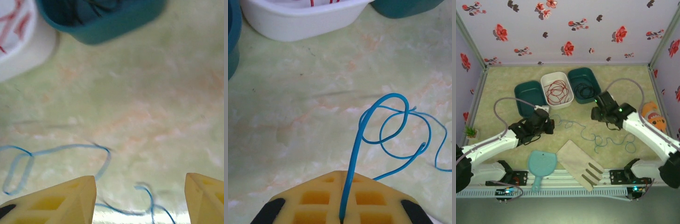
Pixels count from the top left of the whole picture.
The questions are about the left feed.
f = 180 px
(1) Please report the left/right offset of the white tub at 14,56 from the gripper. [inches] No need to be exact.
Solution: 6 inches left
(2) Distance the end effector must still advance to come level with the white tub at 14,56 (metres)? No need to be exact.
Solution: around 0.15 metres
